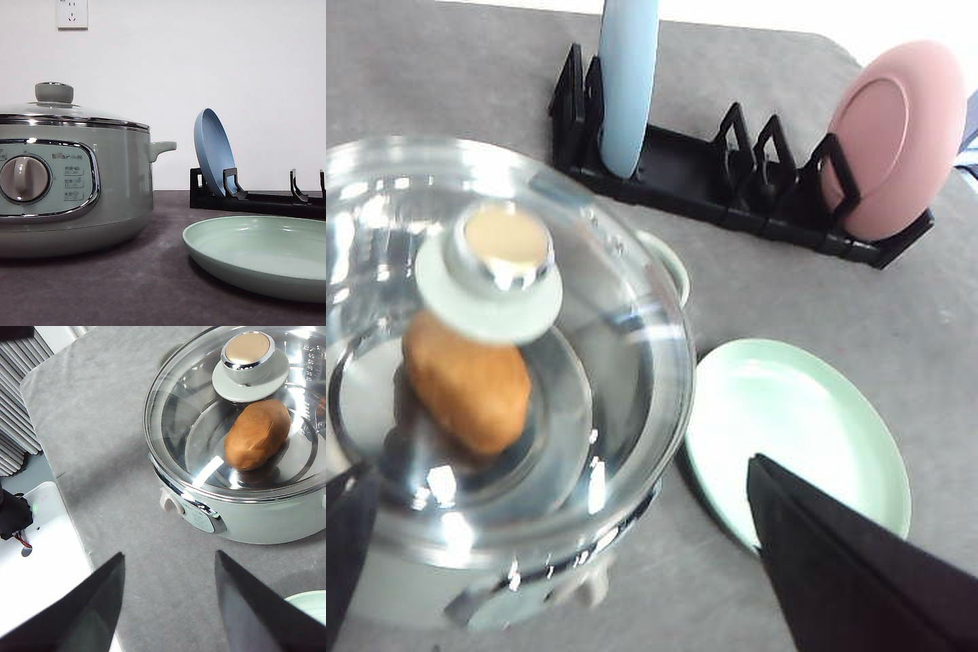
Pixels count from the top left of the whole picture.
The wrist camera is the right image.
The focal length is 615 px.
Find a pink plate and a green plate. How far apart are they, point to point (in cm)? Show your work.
Pink plate: pixel (896, 134), depth ≈ 59.5 cm
Green plate: pixel (799, 435), depth ≈ 53.2 cm
Offset across the image ≈ 30.0 cm
Depth offset = 59.5 − 53.2 = 6.3 cm
Total distance = √(offset across the image² + depth offset²) = √(30.0² + 6.3²) = 30.7 cm
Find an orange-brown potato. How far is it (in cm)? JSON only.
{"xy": [467, 384], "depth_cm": 33.4}
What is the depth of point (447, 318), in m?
0.273
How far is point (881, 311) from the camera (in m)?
0.674
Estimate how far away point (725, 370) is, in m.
0.533
